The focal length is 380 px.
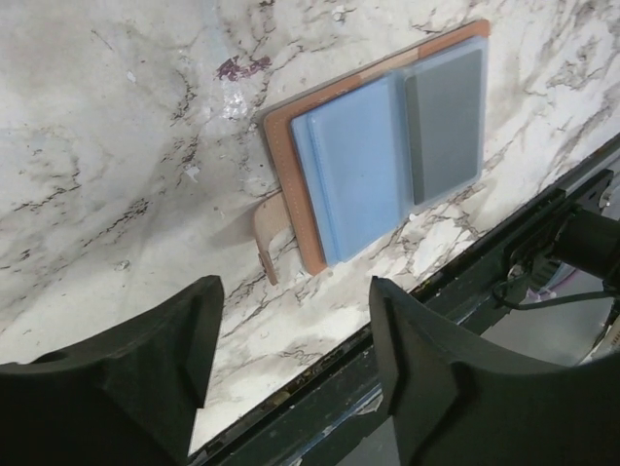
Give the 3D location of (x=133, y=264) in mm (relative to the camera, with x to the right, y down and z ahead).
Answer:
(-81, 14, 174)

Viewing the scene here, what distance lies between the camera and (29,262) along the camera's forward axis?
0.491ft

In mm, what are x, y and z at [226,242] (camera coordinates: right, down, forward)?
(-43, 5, 197)

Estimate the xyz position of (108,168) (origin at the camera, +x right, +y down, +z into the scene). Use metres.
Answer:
(-0.080, -0.026, 0.152)

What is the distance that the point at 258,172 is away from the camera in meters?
0.191

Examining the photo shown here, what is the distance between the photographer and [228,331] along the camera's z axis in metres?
0.223

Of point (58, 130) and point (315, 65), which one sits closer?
point (58, 130)

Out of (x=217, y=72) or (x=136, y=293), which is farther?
(x=136, y=293)

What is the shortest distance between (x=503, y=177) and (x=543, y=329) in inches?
14.40

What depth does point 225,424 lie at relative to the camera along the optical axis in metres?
0.257

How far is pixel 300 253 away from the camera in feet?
0.754

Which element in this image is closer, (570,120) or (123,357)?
(123,357)

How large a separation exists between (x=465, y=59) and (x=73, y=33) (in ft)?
0.659

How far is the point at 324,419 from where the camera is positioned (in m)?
0.328

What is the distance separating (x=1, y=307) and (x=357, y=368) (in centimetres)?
25.3

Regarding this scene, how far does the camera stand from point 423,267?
1.032ft

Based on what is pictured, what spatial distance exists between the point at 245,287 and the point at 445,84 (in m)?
0.166

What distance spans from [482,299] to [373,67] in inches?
11.65

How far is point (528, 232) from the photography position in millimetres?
392

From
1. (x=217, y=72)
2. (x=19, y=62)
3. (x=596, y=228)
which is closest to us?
(x=19, y=62)

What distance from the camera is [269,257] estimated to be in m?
0.217

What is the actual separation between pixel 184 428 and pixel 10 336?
0.324 feet

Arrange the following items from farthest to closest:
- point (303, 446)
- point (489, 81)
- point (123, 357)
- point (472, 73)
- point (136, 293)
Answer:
point (303, 446) → point (489, 81) → point (472, 73) → point (136, 293) → point (123, 357)
